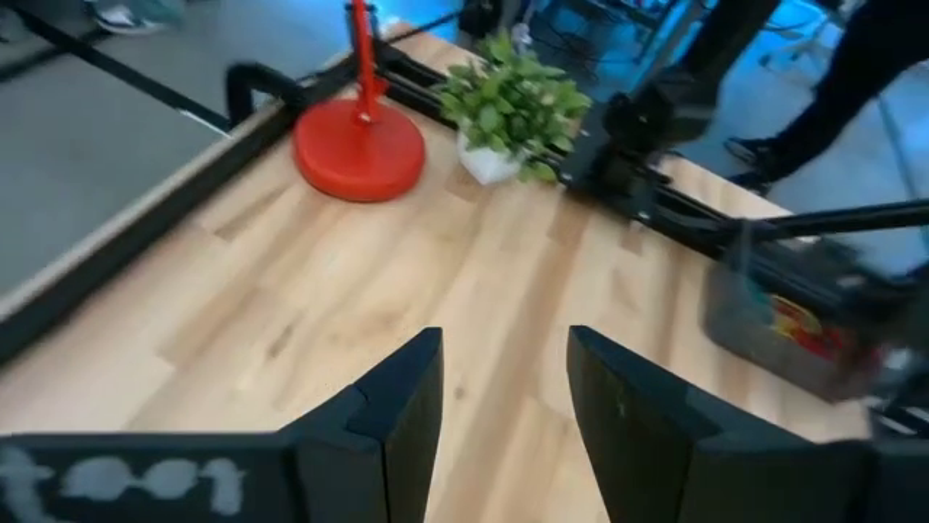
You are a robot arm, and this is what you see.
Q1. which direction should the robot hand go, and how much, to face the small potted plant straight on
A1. right by 3.6 cm and up by 4.8 cm

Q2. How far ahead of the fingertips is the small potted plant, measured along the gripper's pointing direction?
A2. 41.0 cm

